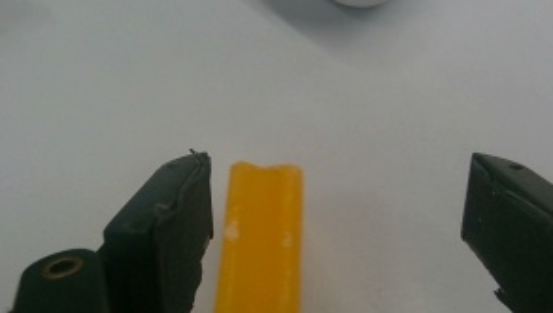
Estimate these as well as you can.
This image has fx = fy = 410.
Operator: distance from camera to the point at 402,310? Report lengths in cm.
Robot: About 19.3 cm.
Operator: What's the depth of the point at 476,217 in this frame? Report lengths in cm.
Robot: About 9.2 cm.
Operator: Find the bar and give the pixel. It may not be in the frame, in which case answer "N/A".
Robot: 259,272
